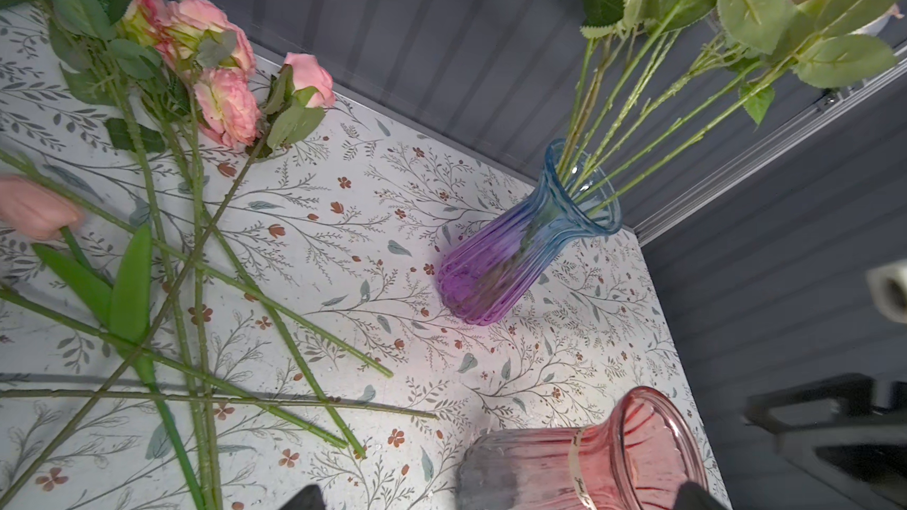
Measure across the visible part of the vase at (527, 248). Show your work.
True size ≈ 22.3 cm
Edge pixels: (461, 319), (600, 170)
Apparent size = √((600 - 461)² + (319 - 170)²) = 204 px
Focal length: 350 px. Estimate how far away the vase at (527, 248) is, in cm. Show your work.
Distance from the camera = focal length × true size / apparent size = 350 × 22.3 / 204 = 38.3 cm
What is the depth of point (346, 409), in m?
0.34
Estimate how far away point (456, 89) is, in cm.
56.2
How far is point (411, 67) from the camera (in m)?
0.53
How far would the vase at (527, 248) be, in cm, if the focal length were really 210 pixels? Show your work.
Distance from the camera = focal length × true size / apparent size = 210 × 22.3 / 204 = 23.0 cm
